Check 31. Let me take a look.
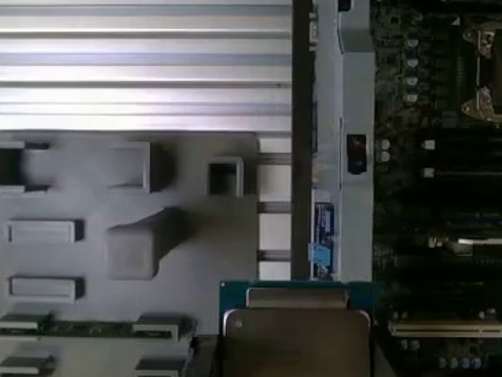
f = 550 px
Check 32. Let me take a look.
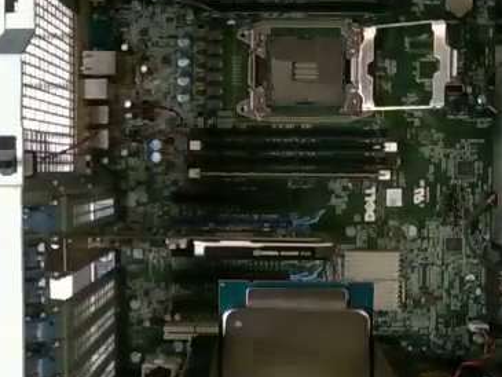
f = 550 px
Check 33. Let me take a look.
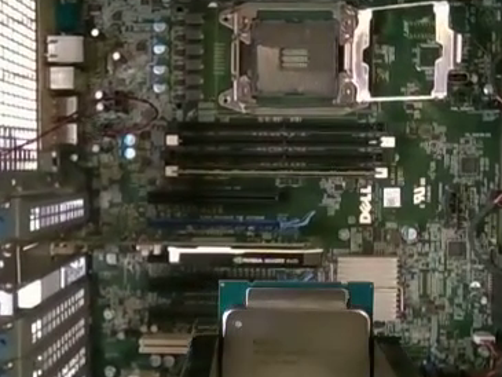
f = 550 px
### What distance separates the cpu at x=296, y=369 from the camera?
15.7 cm

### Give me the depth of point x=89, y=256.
38.7 cm

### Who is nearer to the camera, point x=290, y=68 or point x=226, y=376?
Point x=226, y=376

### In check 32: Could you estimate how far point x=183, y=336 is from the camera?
40.6 cm

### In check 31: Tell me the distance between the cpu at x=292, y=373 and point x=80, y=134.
33.4 cm

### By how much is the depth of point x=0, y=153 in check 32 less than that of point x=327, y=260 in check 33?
11.0 cm

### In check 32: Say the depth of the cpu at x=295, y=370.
15.7 cm

